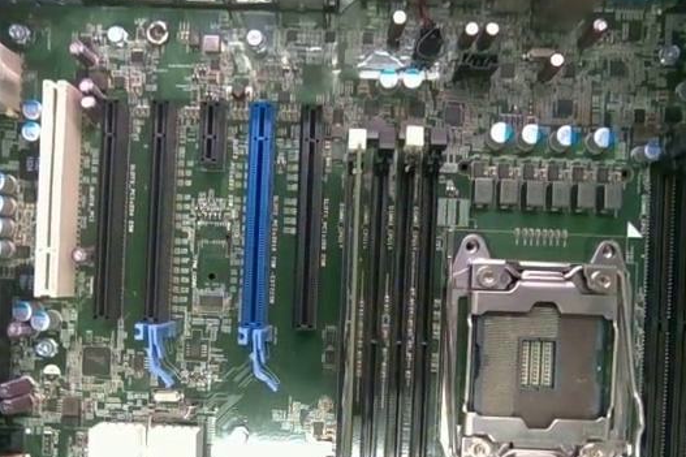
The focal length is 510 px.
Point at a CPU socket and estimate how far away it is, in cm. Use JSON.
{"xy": [538, 369], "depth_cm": 20.9}
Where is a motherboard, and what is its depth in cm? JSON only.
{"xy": [391, 229], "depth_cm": 21.1}
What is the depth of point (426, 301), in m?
0.210
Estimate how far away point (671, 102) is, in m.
0.210
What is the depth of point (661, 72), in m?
0.210
